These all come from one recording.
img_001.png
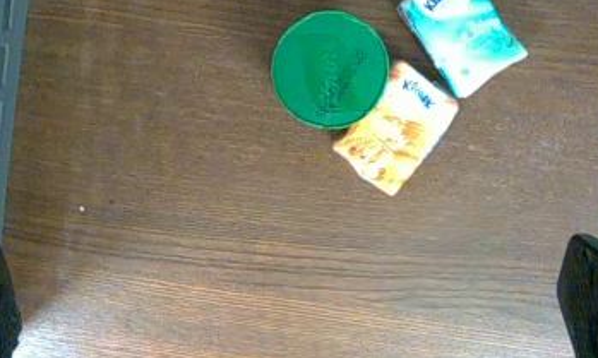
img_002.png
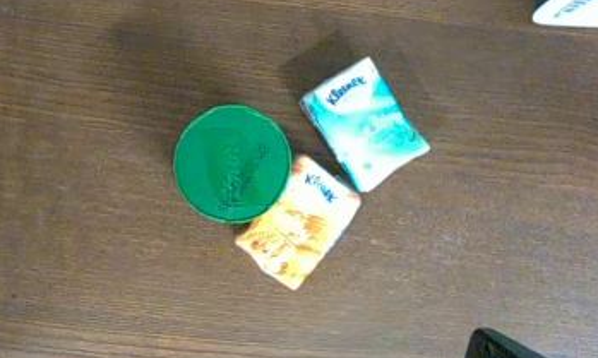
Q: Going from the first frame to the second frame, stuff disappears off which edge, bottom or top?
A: Bottom
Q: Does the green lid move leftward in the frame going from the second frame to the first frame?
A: No
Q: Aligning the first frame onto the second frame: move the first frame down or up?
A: Down
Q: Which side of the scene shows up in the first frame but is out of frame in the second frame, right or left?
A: Left
